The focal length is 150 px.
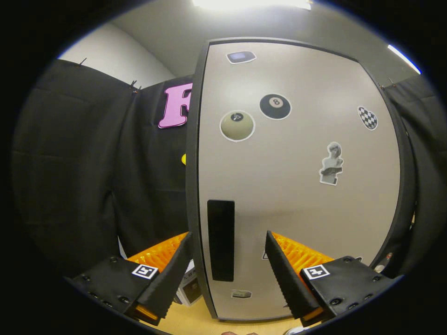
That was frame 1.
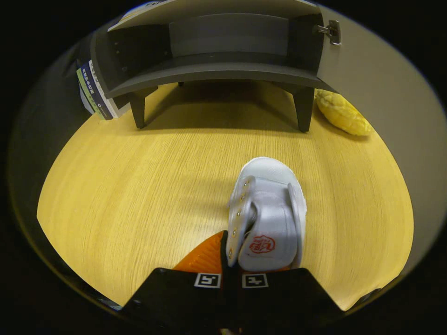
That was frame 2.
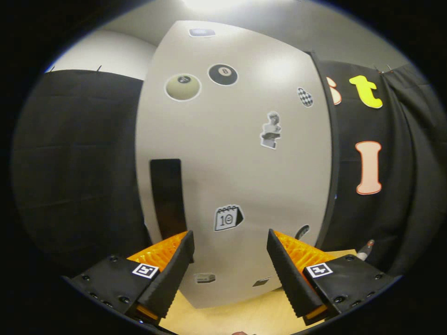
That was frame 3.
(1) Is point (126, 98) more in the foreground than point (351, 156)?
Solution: No.
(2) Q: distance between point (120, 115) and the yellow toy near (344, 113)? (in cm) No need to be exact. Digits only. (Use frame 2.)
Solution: 56
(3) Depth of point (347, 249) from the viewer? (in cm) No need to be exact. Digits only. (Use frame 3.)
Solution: 54
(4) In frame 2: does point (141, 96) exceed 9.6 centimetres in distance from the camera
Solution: Yes.
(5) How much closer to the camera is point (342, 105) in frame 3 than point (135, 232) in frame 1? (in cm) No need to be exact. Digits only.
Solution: 18
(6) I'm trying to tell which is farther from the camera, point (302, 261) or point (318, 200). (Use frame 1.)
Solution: point (318, 200)
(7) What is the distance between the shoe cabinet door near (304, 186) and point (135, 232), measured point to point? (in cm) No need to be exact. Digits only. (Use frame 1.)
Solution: 93
